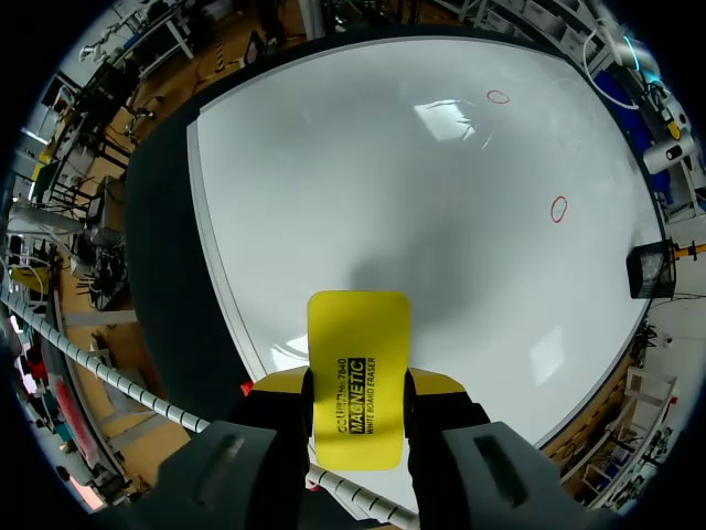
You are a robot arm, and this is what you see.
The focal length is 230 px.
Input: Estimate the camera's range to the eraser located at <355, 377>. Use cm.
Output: 9
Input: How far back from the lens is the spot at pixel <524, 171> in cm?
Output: 19
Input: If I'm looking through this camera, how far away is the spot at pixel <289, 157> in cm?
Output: 19
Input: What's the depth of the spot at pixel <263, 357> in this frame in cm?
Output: 18
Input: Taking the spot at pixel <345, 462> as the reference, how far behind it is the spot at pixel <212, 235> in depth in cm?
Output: 10
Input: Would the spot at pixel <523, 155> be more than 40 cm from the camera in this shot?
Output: No
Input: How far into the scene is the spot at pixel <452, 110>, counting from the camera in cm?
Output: 19
